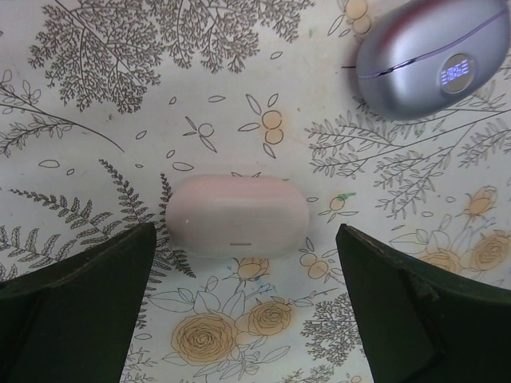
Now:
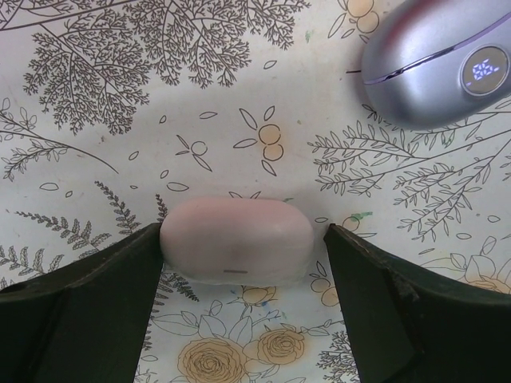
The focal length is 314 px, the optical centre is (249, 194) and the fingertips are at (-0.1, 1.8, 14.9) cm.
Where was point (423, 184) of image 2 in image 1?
[398, 169]
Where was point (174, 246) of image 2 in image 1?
[179, 224]
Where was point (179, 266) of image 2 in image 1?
[184, 243]
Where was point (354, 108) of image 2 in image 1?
[345, 100]
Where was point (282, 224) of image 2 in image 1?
[282, 204]
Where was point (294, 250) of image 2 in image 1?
[293, 229]
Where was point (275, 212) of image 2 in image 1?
[276, 192]
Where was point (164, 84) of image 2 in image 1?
[177, 67]
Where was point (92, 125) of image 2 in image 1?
[100, 103]
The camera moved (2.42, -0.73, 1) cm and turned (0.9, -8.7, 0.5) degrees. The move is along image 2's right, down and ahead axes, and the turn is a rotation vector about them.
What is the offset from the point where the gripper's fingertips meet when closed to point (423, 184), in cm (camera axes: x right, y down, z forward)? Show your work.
Match in image 1: (398, 169)
Lens distortion: small
Corrected for the turn = (398, 169) rotated by (-0.9, 8.7, -0.5) degrees = (461, 170)
Disparity in x = 461 - 423 = 38 px
Pixels from centre = 461 - 249 = 212 px
Depth = (focal length · move right - pixels from centre · move ahead) / disparity = (314 · 2.42 - 212 · 1) / 38 = (759.88 - 212) / 38 = 547.88 / 38 = 14.4 cm
Right of the camera = (x - centre x) · depth / focal length = (423 - 249) · 14.4 / 314 = 8.0 cm
Down from the camera = (y - centre y) · depth / focal length = (184 - 194) · 14.4 / 314 = -0.5 cm
Offset = (right, down, depth) - fingertips = (8.0, -0.5, 14.4) - (-0.1, 1.8, 14.9) = (8.1, -2.3, -0.5) cm
Between the fingers? no
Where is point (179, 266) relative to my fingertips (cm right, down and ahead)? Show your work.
Match in image 1: (184, 243)
Lens distortion: small
Corrected for the turn = (184, 243) rotated by (-0.9, 8.7, -0.5) degrees = (233, 247)
Disparity in x = 233 - 179 = 54 px
Pixels from centre = 233 - 249 = -16 px
Depth = (focal length · move right - pixels from centre · move ahead) / disparity = (314 · 2.42 - (-16) · 1) / 54 = (759.88 - (-16)) / 54 = 775.88 / 54 = 14.4 cm
Right of the camera = (x - centre x) · depth / focal length = (179 - 249) · 14.4 / 314 = -3.2 cm
Down from the camera = (y - centre y) · depth / focal length = (266 - 194) · 14.4 / 314 = 3.3 cm
Offset = (right, down, depth) - fingertips = (-3.2, 3.3, 14.4) - (-0.1, 1.8, 14.9) = (-3.1, 1.5, -0.5) cm
Between the fingers? maybe
